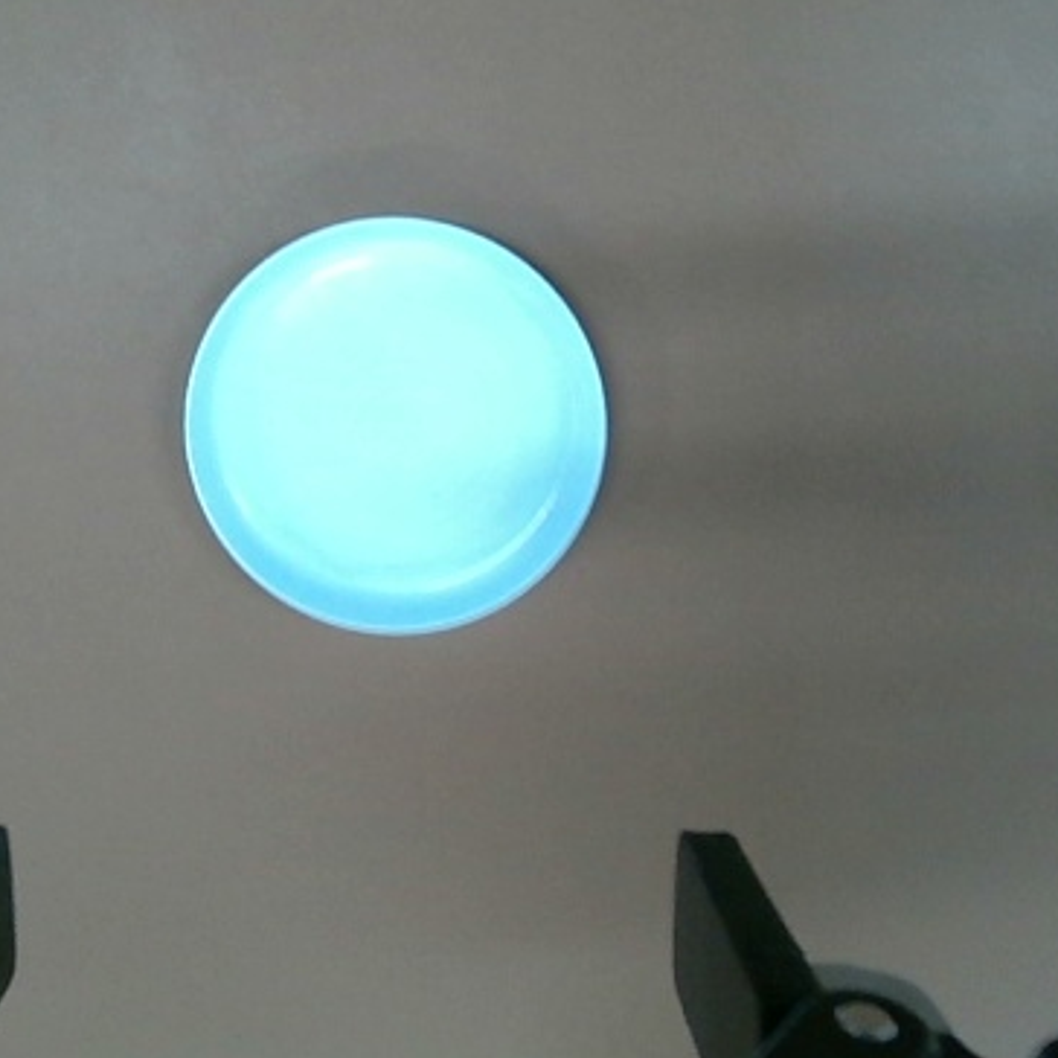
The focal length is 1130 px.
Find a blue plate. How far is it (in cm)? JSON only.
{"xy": [393, 399], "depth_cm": 50.9}
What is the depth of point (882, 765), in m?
0.543
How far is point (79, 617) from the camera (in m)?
0.540
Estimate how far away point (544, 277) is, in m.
0.498
